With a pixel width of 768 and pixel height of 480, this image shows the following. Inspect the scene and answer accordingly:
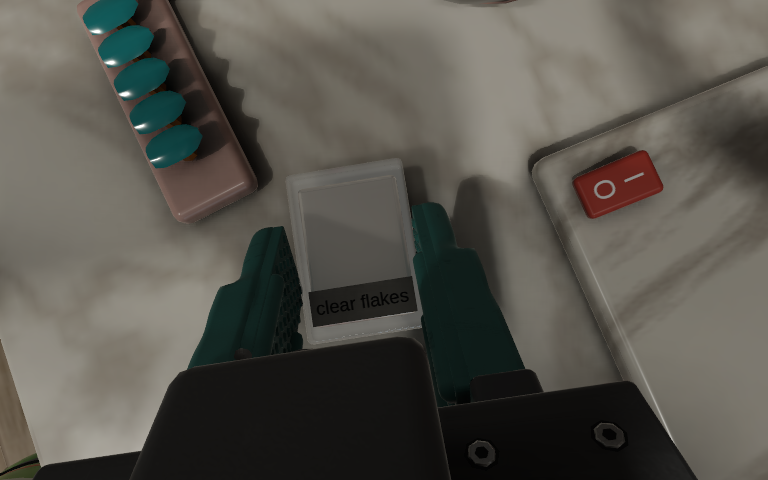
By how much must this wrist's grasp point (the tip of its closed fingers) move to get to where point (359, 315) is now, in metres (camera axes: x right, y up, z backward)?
(0.002, -0.022, 0.001)

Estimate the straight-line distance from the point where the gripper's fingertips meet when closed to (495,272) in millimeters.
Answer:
58

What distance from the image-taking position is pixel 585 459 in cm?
6.2

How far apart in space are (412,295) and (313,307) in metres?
0.03

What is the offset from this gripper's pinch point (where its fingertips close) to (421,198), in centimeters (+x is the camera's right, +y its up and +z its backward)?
(2.5, 2.0, -2.5)

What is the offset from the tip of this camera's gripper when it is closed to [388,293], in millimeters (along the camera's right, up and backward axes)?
(12, -15, 0)

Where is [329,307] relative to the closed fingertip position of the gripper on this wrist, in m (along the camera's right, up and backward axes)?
(-0.009, -0.020, 0.000)

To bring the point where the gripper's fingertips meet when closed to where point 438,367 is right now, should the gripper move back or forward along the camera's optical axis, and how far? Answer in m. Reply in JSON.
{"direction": "back", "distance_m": 0.065}

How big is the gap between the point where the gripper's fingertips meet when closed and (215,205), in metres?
0.06

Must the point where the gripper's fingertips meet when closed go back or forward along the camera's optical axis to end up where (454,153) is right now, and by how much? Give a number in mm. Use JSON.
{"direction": "forward", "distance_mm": 26}

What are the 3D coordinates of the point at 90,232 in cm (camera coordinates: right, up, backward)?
(-11.8, 0.3, -18.6)

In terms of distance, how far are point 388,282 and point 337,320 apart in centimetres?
2.2

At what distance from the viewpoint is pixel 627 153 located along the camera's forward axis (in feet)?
0.55

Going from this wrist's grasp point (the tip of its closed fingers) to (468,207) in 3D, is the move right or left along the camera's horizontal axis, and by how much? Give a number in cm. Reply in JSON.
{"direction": "right", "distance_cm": 4.3}

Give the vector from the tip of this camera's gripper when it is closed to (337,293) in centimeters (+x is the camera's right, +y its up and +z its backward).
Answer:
(-0.6, -1.5, 0.0)

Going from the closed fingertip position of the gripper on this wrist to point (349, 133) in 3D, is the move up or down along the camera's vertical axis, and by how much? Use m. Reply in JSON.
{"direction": "up", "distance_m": 0.046}

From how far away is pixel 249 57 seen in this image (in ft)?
0.62

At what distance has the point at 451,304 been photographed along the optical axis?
0.347 ft

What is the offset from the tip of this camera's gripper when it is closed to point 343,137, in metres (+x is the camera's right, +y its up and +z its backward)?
(-0.006, 0.045, -0.028)
